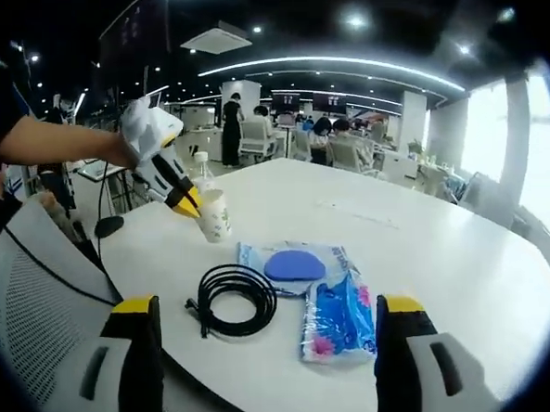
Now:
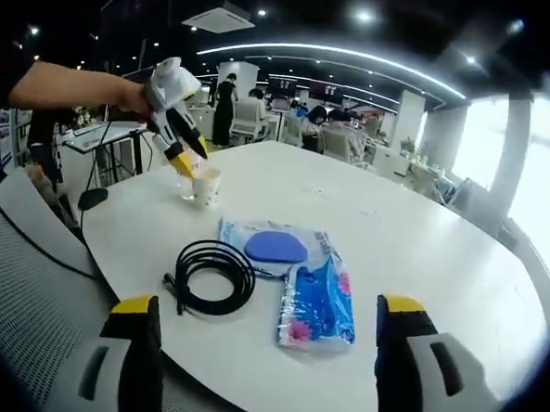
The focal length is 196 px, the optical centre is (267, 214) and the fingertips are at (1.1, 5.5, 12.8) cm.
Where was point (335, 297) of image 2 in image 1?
[355, 310]
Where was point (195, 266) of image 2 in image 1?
[217, 290]
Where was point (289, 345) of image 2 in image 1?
[313, 360]
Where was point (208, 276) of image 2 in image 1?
[230, 299]
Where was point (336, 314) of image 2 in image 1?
[357, 326]
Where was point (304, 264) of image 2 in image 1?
[324, 281]
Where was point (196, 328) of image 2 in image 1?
[220, 349]
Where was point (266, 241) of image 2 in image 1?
[285, 261]
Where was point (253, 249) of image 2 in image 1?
[272, 269]
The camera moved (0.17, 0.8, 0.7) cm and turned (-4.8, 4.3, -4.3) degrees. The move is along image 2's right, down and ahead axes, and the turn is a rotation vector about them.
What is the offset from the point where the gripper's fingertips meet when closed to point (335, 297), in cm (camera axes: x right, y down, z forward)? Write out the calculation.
Same point in image 1: (355, 310)
Lens distortion: too large to triangulate
Depth by eye ≈ 22.5 cm
Right of the camera ≈ 8.7 cm
Down from the camera ≈ 10.7 cm
Offset = (right, down, depth) − fingertips = (8.7, 10.7, 22.5) − (1.1, 5.5, 12.8) = (7.6, 5.2, 9.7) cm
If I closed now, would that point be between the fingertips? no
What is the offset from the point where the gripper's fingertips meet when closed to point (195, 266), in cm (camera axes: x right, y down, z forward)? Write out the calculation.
Same point in image 1: (217, 290)
Lens distortion: small
Corrected for the turn = (217, 290) rotated by (4.8, -4.3, 4.3) degrees = (198, 269)
Disparity in x = 198 − 195 = 3 px, too small to triangulate
Depth by eye ≈ 27.9 cm
Right of the camera ≈ -11.1 cm
Down from the camera ≈ 8.1 cm
Offset = (right, down, depth) − fingertips = (-11.1, 8.1, 27.9) − (1.1, 5.5, 12.8) = (-12.2, 2.6, 15.1) cm
If I closed now, would that point be between the fingertips? no
